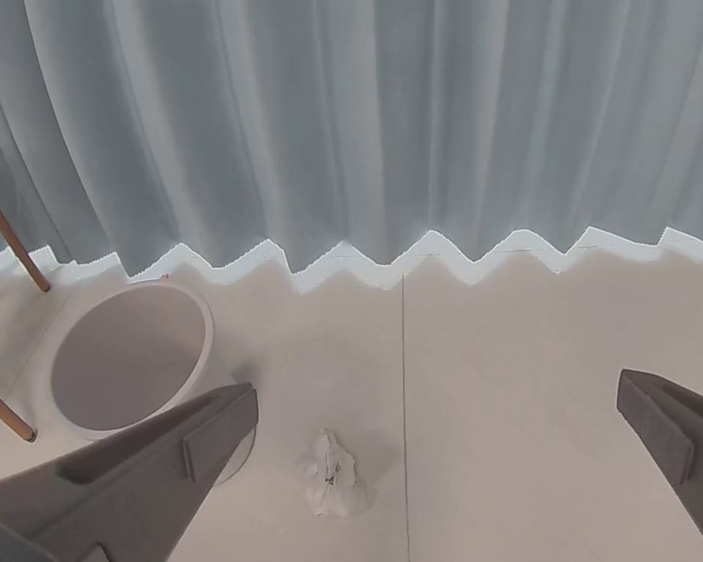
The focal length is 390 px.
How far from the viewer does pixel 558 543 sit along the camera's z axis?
1.366 ft

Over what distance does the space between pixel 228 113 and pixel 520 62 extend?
20.90 inches

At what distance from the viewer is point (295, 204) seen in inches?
28.64

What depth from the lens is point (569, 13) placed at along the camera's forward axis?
0.420 m

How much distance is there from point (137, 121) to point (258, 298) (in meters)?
0.433

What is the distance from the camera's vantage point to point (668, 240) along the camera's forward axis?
0.694m

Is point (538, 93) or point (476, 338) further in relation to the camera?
point (476, 338)

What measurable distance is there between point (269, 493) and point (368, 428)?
0.552ft

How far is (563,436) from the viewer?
1.657ft

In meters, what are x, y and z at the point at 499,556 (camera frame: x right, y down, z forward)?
(0.162, 0.352, 0.428)

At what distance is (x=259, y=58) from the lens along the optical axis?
53.1 cm

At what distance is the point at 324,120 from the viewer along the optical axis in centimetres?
65.5

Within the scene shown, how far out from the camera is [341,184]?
0.756 metres

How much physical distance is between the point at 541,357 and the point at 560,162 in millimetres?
349

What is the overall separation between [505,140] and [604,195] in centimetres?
25.8

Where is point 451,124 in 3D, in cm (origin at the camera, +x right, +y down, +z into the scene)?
(16.5, -26.5, 61.8)

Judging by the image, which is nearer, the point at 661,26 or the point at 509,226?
the point at 661,26

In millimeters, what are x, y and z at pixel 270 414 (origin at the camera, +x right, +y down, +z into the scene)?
(-130, 209, 625)

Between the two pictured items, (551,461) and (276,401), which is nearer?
(551,461)

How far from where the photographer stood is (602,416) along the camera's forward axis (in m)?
0.506

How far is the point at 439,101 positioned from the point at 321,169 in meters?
0.251
